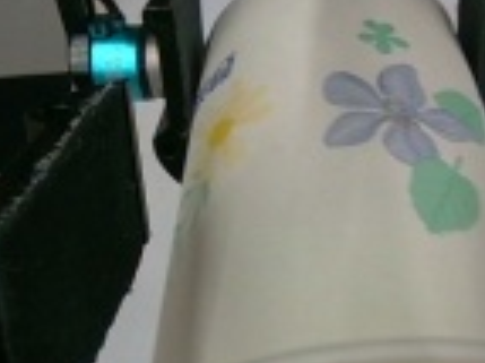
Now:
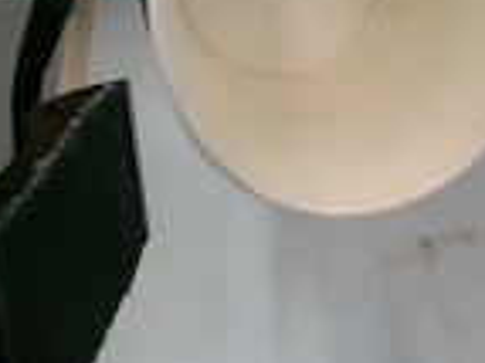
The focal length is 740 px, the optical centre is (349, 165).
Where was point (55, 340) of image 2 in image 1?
on the gripper
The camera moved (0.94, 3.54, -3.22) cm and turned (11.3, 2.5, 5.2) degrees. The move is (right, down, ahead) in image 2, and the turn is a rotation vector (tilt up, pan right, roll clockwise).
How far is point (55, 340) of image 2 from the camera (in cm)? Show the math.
In image 1: it moves with the camera, so can't triangulate
Depth ~ 7.7 cm
